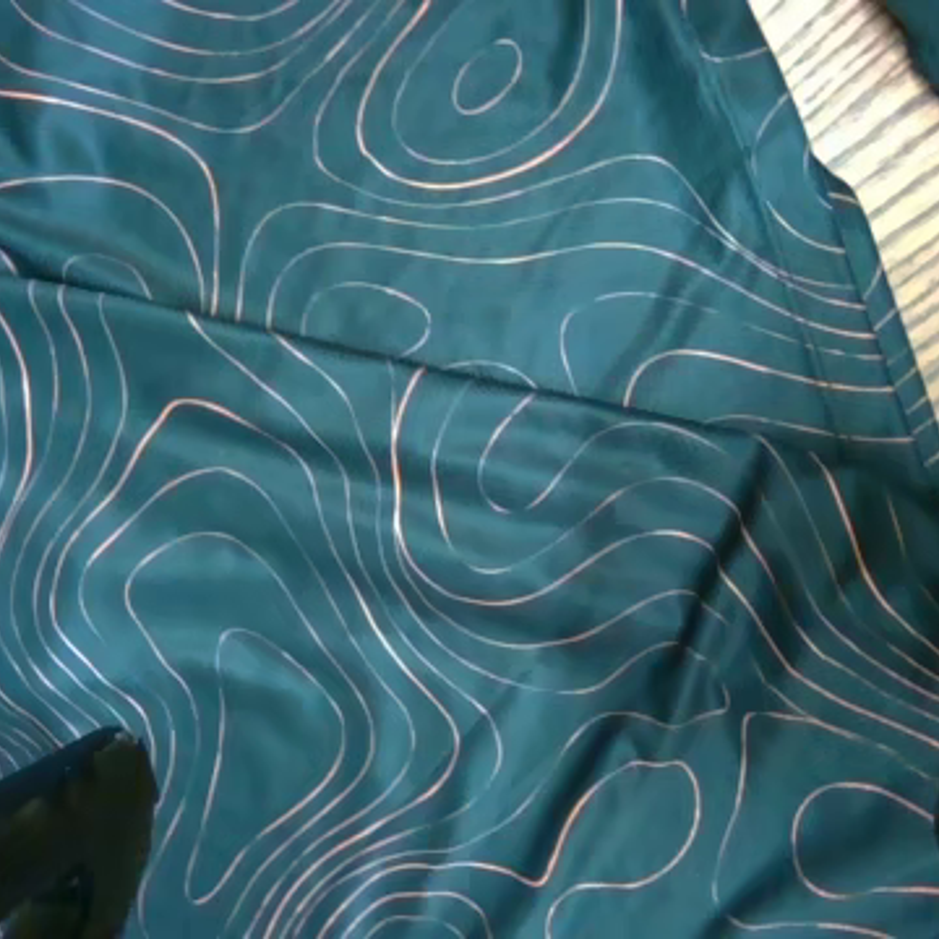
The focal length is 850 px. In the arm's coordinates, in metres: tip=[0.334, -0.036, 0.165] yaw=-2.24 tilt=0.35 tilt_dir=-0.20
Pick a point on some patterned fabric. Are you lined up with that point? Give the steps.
Patterned fabric: at (329, 426)
Where the gripper would land: (638, 512)
Offset right in the picture ≈ -0.104 m
Offset up in the picture ≈ 0.025 m
Picture right, in the arm's axes = (cos(yaw), sin(yaw)) = (cos(-2.24), sin(-2.24)) = (-0.620, -0.784)
Picture up, in the arm's axes = (-sin(yaw), cos(yaw)) = (0.784, -0.620)
Move = offset right × picture right + offset up × picture up = -0.104 × (-0.620, -0.784) + 0.025 × (0.784, -0.620) = (0.084, 0.066) m
Target = tip + move = (0.334, -0.036) + (0.084, 0.066) = (0.418, 0.030) m
Distance to move = √(0.084² + 0.066²) = 0.107 m
Lined up (within 0.02 m)? 0.107 ≥ 0.02, so no
